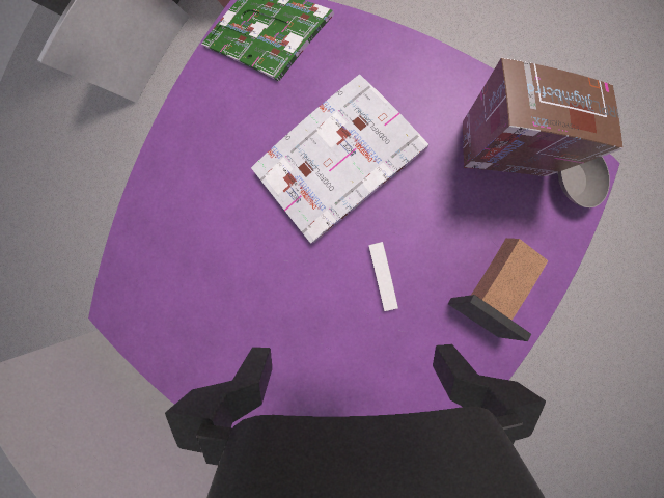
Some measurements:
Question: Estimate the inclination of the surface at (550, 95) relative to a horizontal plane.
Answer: 0°

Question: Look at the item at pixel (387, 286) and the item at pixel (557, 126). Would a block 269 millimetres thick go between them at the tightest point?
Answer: no

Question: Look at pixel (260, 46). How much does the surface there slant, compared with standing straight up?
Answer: 90°

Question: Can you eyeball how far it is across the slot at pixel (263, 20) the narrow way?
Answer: 26 millimetres

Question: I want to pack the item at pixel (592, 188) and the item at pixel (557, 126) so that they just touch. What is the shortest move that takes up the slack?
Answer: 5 millimetres

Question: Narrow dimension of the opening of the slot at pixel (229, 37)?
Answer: 33 millimetres

